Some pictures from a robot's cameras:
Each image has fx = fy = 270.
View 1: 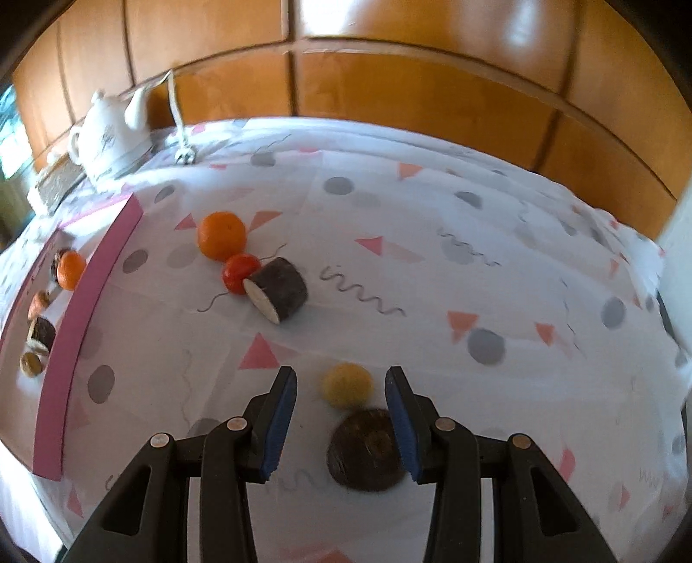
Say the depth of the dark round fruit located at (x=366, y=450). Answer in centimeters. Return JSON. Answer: {"answer_cm": 10.9}
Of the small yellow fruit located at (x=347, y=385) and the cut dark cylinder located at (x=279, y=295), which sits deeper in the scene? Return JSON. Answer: {"answer": "cut dark cylinder"}
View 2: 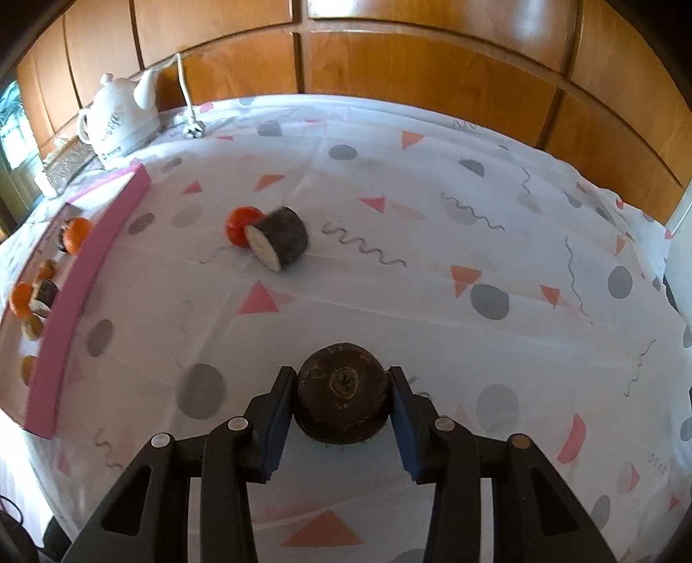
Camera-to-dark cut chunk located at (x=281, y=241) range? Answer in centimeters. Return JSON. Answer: {"answer_cm": 15.1}
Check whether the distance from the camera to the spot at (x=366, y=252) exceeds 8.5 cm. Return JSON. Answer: {"answer": true}
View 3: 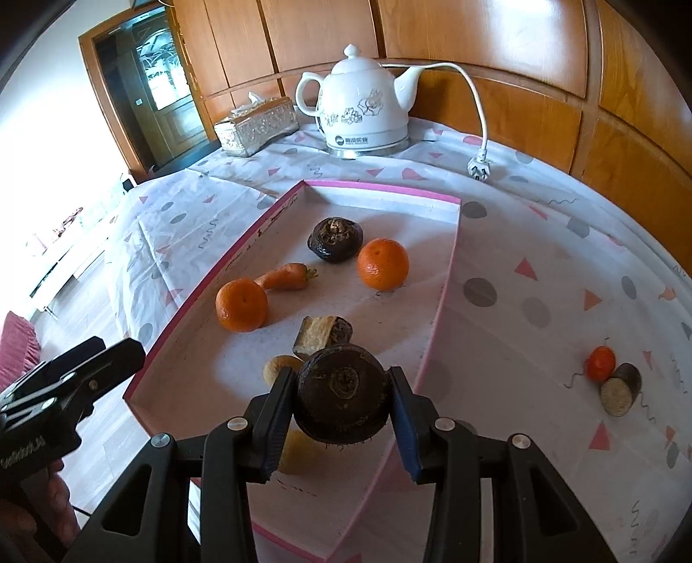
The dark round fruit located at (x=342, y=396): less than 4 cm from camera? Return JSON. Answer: {"answer": false}
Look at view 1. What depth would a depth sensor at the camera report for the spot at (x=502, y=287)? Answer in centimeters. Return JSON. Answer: {"answer_cm": 19.6}
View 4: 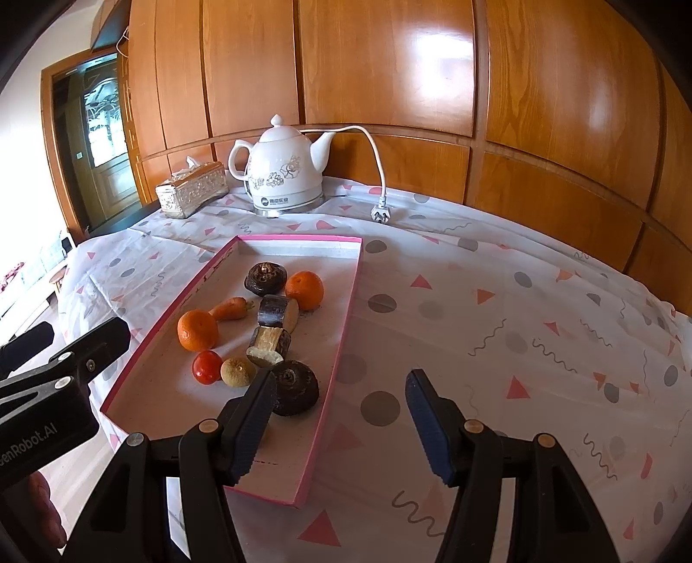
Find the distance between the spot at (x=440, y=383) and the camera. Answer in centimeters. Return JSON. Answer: {"answer_cm": 20.9}
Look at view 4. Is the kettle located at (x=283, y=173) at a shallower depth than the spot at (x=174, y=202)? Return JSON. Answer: {"answer": true}
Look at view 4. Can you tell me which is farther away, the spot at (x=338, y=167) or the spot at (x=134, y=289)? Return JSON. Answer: {"answer": "spot at (x=338, y=167)"}
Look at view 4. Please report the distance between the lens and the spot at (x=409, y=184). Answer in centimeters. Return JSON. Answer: {"answer_cm": 48.5}
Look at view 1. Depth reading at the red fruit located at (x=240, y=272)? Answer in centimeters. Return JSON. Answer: {"answer_cm": 16.8}
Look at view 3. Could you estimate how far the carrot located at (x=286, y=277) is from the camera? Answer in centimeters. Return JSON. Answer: {"answer_cm": 21.1}
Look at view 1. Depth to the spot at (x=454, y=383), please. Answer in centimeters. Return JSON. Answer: {"answer_cm": 15.0}
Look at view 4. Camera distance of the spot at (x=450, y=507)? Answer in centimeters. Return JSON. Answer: {"answer_cm": 12.8}
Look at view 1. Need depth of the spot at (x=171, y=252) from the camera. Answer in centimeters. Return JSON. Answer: {"answer_cm": 20.5}
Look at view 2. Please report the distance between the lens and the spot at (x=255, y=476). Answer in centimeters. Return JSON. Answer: {"answer_cm": 6.1}
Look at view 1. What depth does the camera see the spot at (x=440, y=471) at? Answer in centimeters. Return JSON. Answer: {"answer_cm": 6.2}
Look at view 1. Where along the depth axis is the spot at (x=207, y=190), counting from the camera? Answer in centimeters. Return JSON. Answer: {"answer_cm": 25.7}
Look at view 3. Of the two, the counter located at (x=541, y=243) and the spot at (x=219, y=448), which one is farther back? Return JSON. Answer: {"answer": "counter located at (x=541, y=243)"}
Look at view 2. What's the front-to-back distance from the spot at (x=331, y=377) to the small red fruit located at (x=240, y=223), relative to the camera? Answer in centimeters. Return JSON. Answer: {"answer_cm": 6.3}
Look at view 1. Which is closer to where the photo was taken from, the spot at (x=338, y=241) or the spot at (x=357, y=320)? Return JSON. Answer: {"answer": "spot at (x=357, y=320)"}
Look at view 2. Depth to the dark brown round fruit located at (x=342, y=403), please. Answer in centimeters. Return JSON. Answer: {"answer_cm": 9.8}
